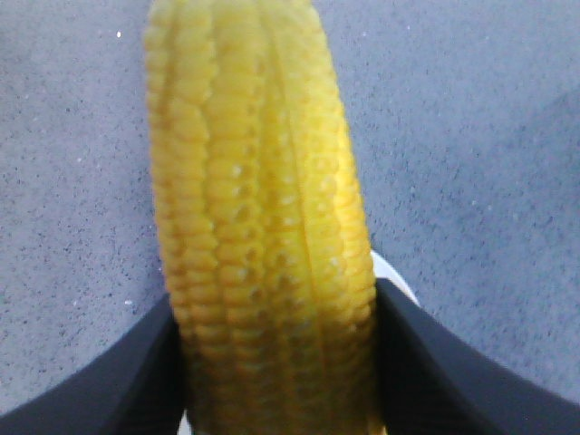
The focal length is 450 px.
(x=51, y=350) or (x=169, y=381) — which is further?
(x=51, y=350)

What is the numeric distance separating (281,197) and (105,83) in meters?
0.383

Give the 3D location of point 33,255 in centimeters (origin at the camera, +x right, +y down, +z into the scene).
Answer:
(-19.8, 4.6, 36.6)

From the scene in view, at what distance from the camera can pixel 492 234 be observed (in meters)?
0.390

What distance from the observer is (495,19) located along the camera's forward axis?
0.467 meters

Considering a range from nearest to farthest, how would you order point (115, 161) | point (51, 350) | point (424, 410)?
point (424, 410)
point (51, 350)
point (115, 161)

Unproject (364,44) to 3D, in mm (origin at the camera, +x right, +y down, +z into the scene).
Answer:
(86, -153, 448)

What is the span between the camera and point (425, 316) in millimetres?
95

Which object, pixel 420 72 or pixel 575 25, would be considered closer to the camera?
pixel 420 72

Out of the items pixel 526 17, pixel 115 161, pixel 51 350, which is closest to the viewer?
pixel 51 350

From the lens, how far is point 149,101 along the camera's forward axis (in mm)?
89

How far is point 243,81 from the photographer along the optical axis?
0.085 m

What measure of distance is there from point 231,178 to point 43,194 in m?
0.351

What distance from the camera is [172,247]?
92 mm

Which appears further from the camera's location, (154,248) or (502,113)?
(502,113)

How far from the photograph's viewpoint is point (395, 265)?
37.6 centimetres

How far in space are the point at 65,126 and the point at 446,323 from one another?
36.7 cm

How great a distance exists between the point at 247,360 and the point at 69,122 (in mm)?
376

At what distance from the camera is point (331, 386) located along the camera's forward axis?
0.311 ft

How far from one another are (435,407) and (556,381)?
0.353 meters

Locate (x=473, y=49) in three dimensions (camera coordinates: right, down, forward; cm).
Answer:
(19.6, -14.9, 45.3)

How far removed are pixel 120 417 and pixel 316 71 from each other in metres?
0.071

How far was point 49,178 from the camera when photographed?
1.269 feet
